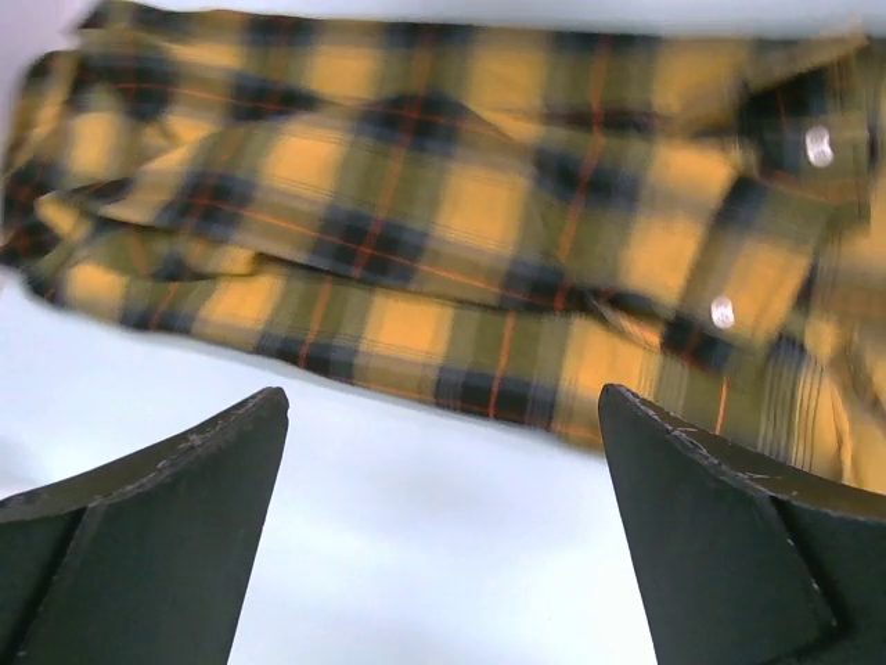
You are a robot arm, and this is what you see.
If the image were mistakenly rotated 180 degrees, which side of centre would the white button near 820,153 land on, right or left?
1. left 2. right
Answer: 1
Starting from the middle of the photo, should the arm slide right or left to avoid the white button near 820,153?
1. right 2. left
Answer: 2
